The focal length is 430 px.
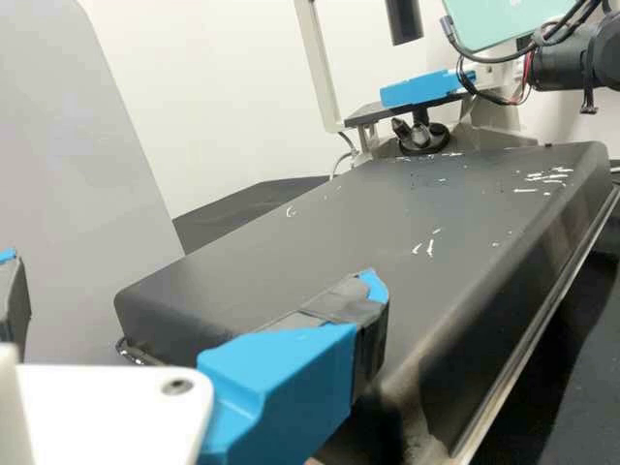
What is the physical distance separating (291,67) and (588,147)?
750 millimetres

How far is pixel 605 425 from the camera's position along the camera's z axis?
20.9 cm

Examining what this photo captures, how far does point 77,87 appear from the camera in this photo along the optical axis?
12.54 inches

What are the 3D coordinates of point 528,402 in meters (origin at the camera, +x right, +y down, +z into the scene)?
(0.117, 0.090, 0.234)

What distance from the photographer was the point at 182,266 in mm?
326

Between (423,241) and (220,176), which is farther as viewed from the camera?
(220,176)

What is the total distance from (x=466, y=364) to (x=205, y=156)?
0.988 metres

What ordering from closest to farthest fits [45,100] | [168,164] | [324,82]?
[45,100], [324,82], [168,164]

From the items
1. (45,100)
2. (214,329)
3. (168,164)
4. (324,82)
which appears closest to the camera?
(214,329)

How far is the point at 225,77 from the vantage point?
1086mm

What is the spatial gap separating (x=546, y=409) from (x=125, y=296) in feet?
0.862

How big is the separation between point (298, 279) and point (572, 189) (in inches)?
7.04

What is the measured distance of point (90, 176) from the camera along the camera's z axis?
321 millimetres

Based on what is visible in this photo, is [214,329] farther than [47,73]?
No

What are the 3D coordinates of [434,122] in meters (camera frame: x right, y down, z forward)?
(0.169, -0.149, 0.583)

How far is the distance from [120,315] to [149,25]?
879 millimetres

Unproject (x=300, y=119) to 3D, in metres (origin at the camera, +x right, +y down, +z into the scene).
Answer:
(-0.016, -0.264, 1.002)

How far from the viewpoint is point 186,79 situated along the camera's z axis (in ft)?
3.408

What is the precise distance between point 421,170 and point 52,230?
0.974ft

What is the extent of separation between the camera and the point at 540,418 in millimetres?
222

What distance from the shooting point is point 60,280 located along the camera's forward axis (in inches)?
11.84

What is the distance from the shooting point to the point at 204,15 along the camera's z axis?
41.56 inches

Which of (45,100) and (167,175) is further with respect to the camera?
(167,175)
